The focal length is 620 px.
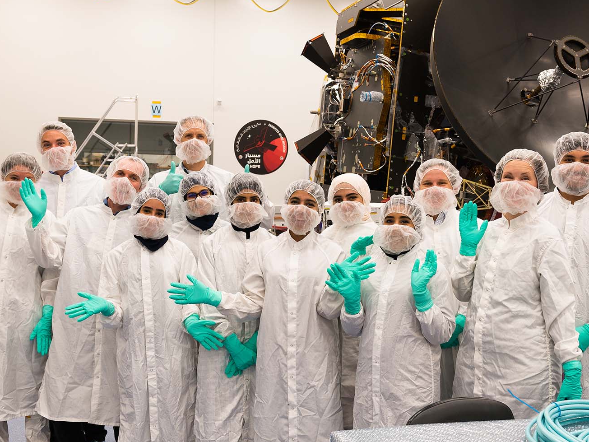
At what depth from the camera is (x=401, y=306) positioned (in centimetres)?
218

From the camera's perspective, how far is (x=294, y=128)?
10.4 m

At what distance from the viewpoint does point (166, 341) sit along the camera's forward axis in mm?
2447

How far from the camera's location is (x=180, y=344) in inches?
96.4

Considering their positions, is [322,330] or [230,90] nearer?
[322,330]

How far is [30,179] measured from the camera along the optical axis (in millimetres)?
2722

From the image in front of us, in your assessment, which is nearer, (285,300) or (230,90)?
(285,300)

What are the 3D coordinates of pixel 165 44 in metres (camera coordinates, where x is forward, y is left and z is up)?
(9.84, 1.97, 2.73)

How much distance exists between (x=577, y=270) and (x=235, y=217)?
139 centimetres

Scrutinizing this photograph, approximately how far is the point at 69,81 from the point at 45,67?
0.38 m

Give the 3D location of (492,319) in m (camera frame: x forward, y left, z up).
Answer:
(2.15, -0.70, -0.35)

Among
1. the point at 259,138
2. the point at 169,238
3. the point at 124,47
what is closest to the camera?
the point at 169,238

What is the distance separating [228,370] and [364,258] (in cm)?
69

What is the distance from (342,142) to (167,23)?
6.51m

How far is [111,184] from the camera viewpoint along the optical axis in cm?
270

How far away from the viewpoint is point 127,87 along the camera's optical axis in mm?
9773

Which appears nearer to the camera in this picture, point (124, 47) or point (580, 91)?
point (580, 91)

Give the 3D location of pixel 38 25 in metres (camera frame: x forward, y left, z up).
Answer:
(9.53, 3.73, 2.85)

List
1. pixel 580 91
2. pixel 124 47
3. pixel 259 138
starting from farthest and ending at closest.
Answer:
pixel 124 47, pixel 259 138, pixel 580 91

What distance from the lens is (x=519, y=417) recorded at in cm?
213

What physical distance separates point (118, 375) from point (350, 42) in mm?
2715

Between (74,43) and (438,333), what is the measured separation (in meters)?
8.90

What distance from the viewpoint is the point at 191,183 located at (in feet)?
8.43
